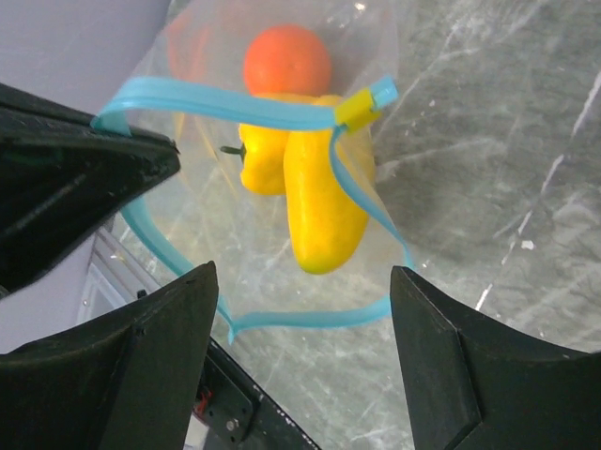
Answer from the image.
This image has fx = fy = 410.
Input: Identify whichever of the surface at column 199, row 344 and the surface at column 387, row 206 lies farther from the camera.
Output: surface at column 387, row 206
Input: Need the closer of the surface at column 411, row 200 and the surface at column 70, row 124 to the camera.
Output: surface at column 70, row 124
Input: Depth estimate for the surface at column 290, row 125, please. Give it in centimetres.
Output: 13.9
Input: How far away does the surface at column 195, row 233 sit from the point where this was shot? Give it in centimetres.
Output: 50.0
